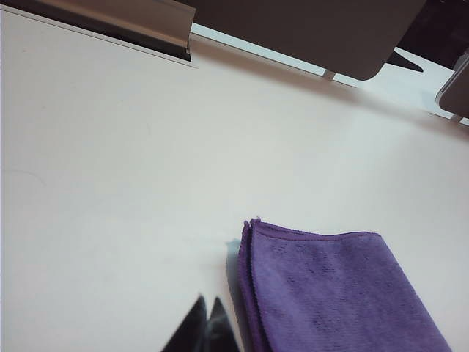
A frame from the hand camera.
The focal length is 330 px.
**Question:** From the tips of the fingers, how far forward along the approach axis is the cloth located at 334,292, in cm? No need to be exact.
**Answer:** 12 cm.

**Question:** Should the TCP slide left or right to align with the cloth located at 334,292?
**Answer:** Right.

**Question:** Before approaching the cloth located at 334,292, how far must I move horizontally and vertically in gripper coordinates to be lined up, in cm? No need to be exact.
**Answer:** Right by 8 cm and down by 13 cm.

